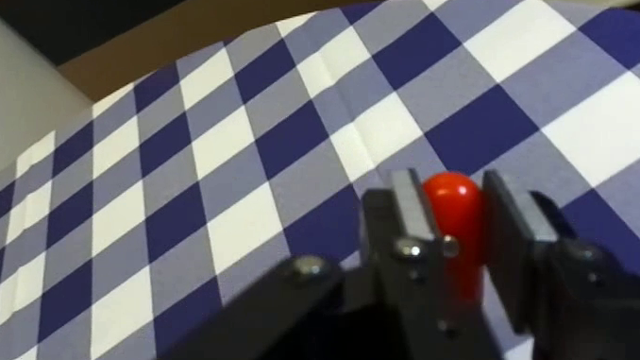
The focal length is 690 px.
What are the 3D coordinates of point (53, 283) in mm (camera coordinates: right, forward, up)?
(-176, 463, -68)

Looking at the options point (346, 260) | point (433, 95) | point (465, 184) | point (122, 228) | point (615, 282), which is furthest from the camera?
point (122, 228)

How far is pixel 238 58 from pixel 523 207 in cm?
38.2

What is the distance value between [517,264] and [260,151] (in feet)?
0.964

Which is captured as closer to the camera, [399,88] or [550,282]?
[550,282]

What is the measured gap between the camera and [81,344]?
40.7 cm

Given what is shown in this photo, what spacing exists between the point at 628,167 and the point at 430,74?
0.127m

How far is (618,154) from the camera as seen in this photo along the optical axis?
27.6cm

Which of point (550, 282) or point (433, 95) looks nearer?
point (550, 282)

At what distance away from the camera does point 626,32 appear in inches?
12.19

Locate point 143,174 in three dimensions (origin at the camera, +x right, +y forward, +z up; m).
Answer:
(-0.123, 0.482, 0.004)

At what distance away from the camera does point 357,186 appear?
0.351 m

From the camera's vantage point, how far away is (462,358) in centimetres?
9.3

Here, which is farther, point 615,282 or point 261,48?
point 261,48

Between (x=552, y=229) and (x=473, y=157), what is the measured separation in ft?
0.603

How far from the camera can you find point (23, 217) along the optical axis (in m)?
0.548

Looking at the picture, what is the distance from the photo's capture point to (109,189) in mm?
496

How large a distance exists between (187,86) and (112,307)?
0.184 m

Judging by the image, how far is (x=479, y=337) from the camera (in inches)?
3.83

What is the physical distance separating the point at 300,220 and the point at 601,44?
169 mm

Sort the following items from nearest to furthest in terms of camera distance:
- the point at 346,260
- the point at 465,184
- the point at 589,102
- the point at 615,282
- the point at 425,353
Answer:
the point at 425,353
the point at 615,282
the point at 465,184
the point at 589,102
the point at 346,260

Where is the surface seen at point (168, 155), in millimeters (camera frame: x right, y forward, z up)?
(-105, 477, 17)

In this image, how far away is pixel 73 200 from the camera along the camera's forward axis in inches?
20.38
